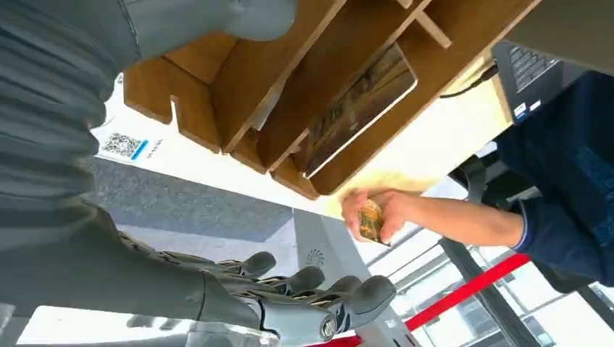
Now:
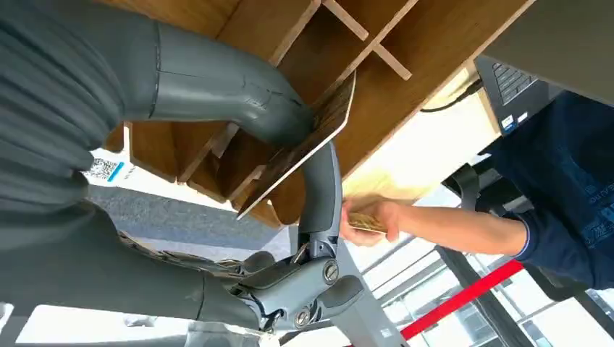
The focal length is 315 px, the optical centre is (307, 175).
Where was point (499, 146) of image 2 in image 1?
[511, 135]
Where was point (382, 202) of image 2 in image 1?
[391, 193]
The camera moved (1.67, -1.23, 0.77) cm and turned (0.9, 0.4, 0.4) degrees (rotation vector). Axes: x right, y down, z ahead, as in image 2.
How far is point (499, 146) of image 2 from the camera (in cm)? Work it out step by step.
In image 1: (511, 135)
Lens distortion: small
Corrected for the turn = (511, 135) rotated by (-0.9, -0.4, -0.4) degrees = (507, 139)
Shift in x = 507 - 499 = 8 px, too small to triangulate
Depth ≈ 61.6 cm
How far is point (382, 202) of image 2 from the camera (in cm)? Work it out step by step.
In image 1: (391, 193)
Lens distortion: small
Corrected for the turn = (391, 193) rotated by (-0.9, -0.4, -0.4) degrees = (389, 197)
Shift in x = 389 - 382 = 7 px, too small to triangulate
Depth ≈ 47.1 cm
